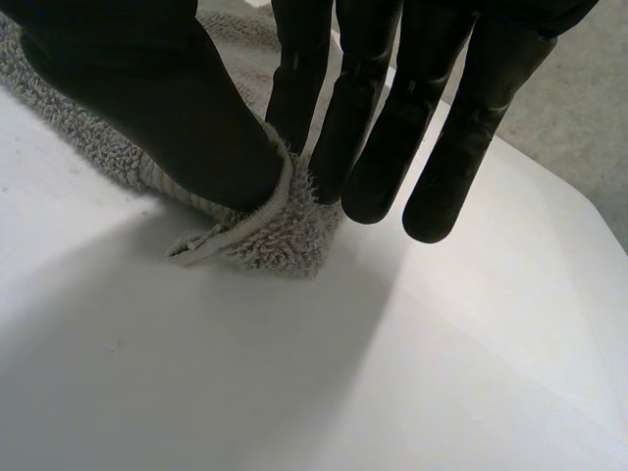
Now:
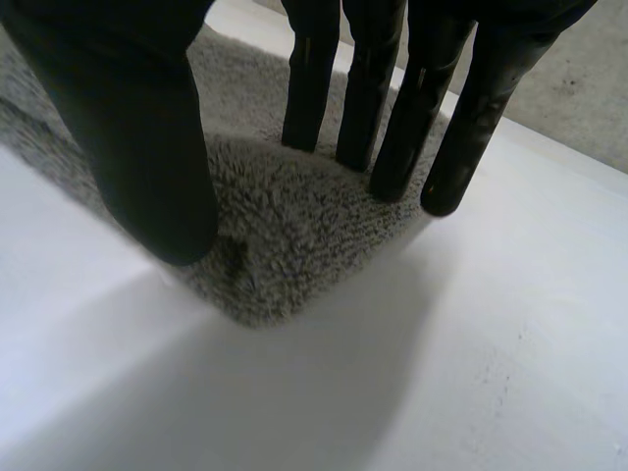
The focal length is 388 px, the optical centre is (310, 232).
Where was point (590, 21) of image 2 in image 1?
out of view
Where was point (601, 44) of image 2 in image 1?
out of view
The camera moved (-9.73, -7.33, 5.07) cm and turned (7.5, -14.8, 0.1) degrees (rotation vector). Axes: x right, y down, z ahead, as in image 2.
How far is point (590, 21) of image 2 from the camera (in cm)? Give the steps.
Same point in image 1: out of view, so can't triangulate
Depth ≈ 51.1 cm
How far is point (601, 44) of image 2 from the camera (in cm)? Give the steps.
Same point in image 1: out of view, so can't triangulate
Depth ≈ 51.2 cm
